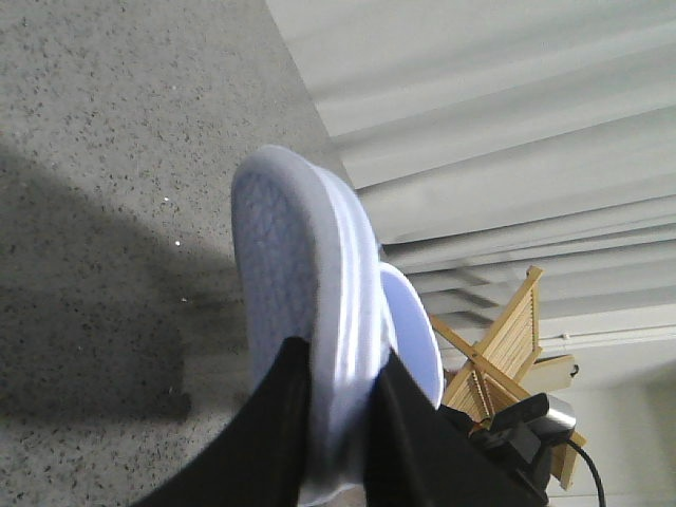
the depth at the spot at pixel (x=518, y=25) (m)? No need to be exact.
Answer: About 0.60 metres.
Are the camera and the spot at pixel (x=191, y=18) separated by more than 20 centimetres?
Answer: Yes
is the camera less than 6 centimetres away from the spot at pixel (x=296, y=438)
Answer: No
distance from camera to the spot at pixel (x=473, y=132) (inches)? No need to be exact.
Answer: Roughly 29 inches.
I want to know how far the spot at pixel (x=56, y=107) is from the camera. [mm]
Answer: It's roughly 240 millimetres from the lens.
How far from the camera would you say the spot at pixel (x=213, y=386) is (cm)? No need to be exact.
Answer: Around 33 centimetres.
